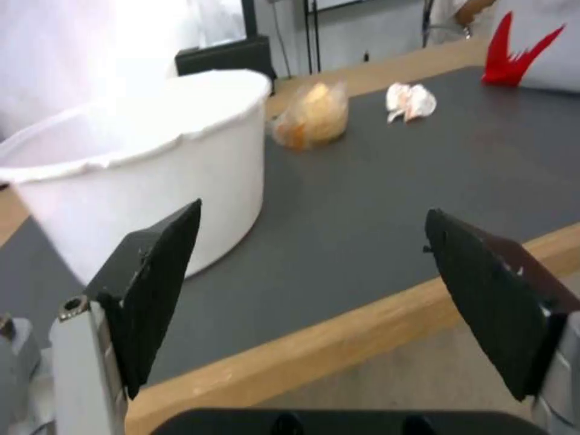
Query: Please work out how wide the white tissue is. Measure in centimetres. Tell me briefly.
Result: Probably around 5 cm.
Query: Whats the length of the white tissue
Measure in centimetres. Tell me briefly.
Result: 7 cm end to end.
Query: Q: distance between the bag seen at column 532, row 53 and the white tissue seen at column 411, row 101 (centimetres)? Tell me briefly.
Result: About 18 cm, straight-line.
